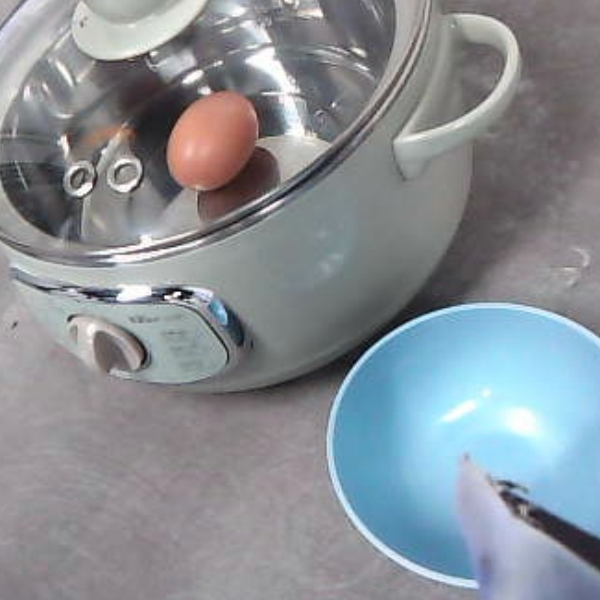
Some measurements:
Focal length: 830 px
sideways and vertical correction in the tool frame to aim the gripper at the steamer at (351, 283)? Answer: Right by 7.5 cm, then down by 3.8 cm.
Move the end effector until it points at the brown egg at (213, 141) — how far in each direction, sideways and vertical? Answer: Right by 1.7 cm, then up by 1.1 cm.
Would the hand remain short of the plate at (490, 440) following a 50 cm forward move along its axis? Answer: No.
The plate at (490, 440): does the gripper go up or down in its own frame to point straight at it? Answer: Down.
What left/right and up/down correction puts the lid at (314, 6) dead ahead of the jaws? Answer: Right by 6.9 cm, then up by 7.5 cm.
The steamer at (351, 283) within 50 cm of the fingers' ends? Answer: Yes.
